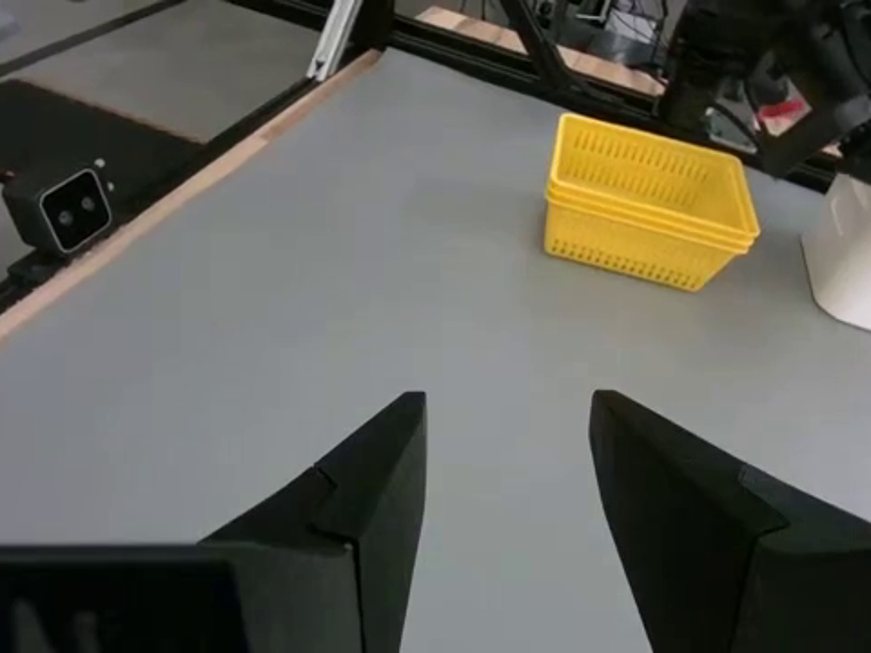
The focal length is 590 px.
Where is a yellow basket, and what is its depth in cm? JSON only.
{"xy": [650, 211], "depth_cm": 40.7}
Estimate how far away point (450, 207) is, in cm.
48.8
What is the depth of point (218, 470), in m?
0.30
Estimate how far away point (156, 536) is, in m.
0.27
